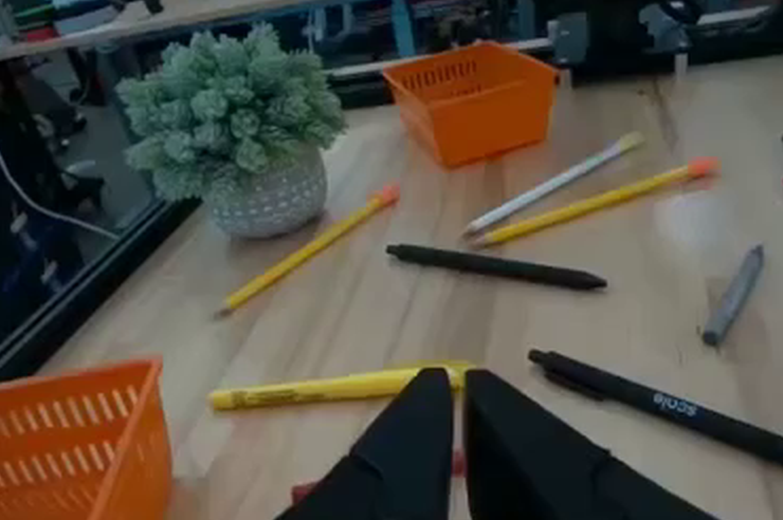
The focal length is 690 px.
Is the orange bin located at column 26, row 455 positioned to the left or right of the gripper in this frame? Left
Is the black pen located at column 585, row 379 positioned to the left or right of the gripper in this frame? Right
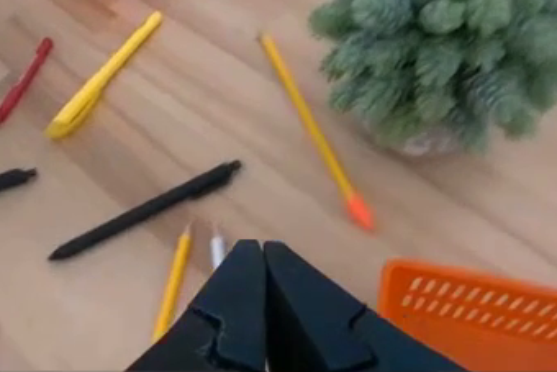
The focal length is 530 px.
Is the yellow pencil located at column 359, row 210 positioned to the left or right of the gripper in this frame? Right
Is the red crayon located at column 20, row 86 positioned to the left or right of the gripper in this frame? Left
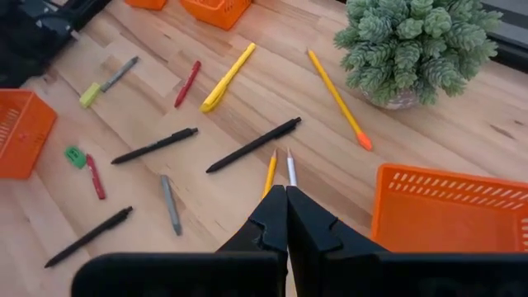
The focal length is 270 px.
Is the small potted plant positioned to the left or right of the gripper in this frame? Right
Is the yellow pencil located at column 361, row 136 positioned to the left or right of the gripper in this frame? Right
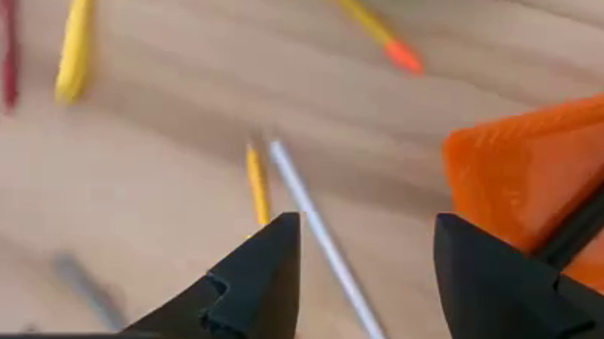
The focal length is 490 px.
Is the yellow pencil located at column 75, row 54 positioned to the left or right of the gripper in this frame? Left
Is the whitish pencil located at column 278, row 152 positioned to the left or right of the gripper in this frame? Left
